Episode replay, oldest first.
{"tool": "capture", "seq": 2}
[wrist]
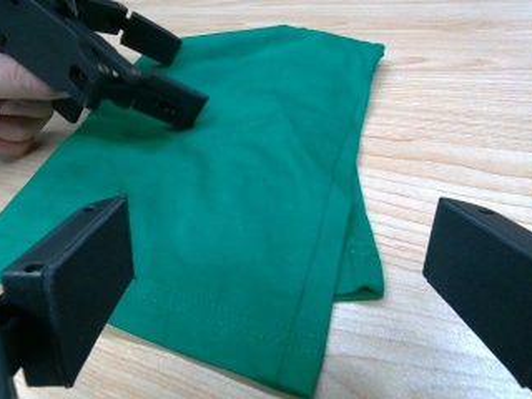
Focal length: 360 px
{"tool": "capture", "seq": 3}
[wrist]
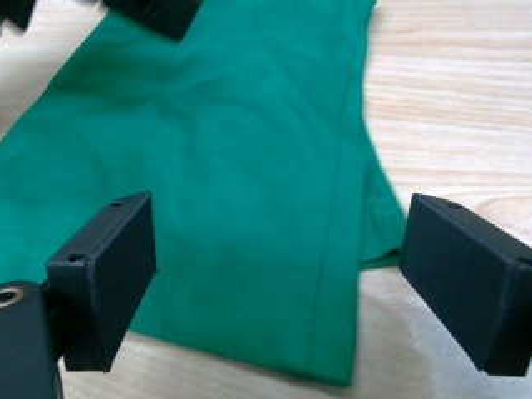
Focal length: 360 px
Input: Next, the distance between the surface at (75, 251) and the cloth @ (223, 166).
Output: About 9.0 cm
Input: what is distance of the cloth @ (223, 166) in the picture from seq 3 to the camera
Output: About 15.0 cm
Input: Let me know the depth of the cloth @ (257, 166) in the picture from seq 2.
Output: About 18.3 cm
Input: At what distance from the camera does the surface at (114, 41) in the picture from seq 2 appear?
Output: About 32.6 cm
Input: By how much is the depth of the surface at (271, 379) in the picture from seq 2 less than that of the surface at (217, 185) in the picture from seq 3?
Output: 2.7 cm
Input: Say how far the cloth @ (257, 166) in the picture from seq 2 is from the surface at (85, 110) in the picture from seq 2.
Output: About 14.8 cm
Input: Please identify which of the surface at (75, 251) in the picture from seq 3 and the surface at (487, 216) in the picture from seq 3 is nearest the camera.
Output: The surface at (75, 251) in the picture from seq 3
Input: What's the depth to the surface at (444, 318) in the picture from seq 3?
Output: About 8.1 cm
